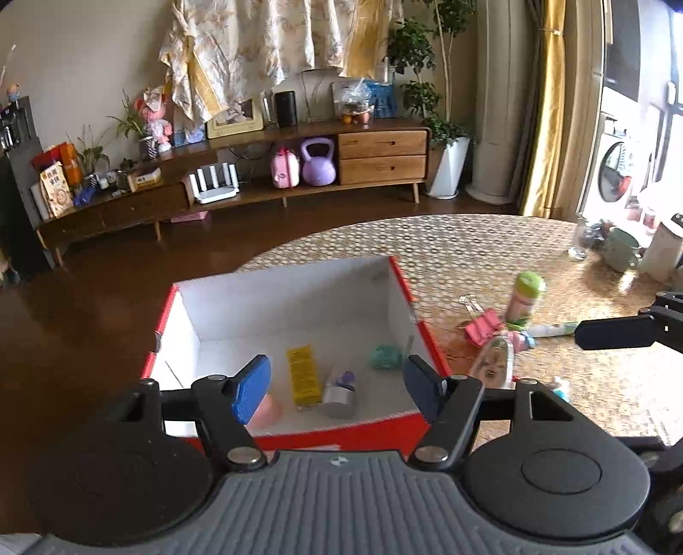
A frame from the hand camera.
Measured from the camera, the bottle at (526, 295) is 37 cm away.
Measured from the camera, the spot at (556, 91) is 118 cm away.
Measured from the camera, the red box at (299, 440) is 21 cm away.
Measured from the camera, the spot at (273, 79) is 140 cm away.
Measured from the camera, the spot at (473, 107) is 160 cm away.
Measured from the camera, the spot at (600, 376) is 33 cm away.
